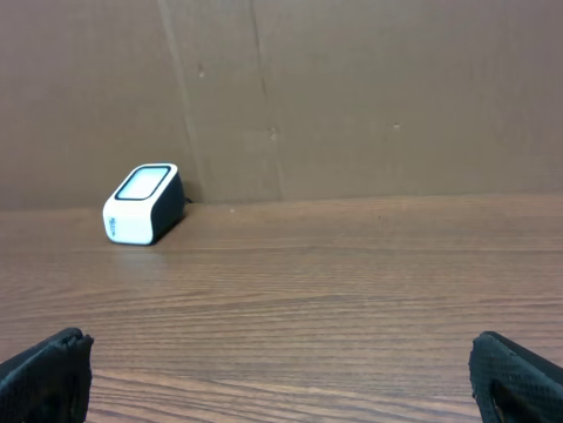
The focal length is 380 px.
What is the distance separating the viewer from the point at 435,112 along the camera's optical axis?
1.811ft

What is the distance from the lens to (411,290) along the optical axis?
0.399 meters

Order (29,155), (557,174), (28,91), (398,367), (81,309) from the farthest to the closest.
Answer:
(29,155) → (28,91) → (557,174) → (81,309) → (398,367)

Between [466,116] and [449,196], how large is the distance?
0.122 meters

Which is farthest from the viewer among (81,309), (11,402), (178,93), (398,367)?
(178,93)

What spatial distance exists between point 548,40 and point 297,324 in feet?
1.581

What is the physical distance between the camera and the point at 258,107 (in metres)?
0.611

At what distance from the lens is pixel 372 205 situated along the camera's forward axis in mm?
599

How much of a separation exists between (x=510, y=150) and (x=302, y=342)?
0.429 meters

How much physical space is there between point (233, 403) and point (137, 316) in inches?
6.87

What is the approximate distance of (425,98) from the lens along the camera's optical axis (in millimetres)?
547

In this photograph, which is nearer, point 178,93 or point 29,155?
point 178,93

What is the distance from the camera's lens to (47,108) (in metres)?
0.713

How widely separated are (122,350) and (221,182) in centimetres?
36.5

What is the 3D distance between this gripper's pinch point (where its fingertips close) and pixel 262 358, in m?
0.268

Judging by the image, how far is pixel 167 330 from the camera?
0.398 m

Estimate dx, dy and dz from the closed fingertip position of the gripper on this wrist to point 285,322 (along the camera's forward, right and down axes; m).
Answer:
(0.288, 0.003, 0.077)

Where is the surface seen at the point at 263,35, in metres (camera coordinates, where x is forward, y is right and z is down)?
(0.562, -0.026, -0.260)

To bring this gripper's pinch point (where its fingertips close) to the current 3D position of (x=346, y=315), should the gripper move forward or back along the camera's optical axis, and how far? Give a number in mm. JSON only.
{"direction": "forward", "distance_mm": 284}

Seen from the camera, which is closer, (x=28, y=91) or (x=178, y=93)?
(x=178, y=93)

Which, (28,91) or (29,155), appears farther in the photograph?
(29,155)

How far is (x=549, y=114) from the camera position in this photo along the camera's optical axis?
1.694 feet

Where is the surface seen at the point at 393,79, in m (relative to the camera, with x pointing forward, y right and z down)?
(0.546, 0.163, -0.192)

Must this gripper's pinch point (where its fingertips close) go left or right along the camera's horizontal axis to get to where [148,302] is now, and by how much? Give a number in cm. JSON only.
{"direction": "left", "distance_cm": 15.6}

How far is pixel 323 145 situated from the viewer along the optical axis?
2.011 feet

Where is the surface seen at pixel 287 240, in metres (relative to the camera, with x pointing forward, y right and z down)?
(0.534, 0.010, 0.040)

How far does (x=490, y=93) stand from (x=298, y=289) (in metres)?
0.385
